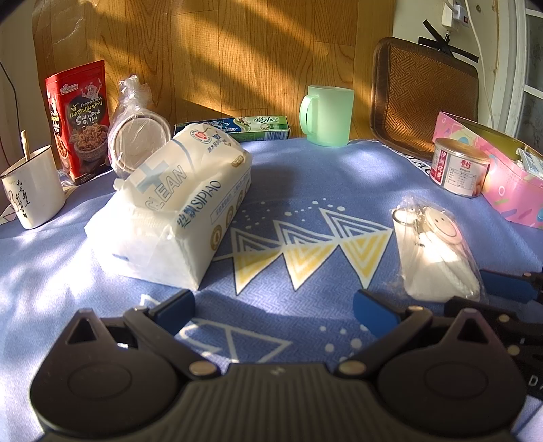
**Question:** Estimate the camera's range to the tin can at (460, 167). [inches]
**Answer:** about 9.7 inches

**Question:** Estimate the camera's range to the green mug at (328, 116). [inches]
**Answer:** about 14.6 inches

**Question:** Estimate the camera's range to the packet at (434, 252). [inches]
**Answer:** about 6.6 inches

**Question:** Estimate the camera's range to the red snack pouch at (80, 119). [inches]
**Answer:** about 10.3 inches

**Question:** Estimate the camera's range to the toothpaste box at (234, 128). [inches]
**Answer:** about 15.8 inches

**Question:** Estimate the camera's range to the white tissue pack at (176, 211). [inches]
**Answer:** about 5.6 inches

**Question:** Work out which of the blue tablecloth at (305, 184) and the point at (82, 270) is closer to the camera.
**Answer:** the point at (82, 270)

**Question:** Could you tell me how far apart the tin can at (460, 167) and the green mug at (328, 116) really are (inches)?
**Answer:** about 8.7 inches

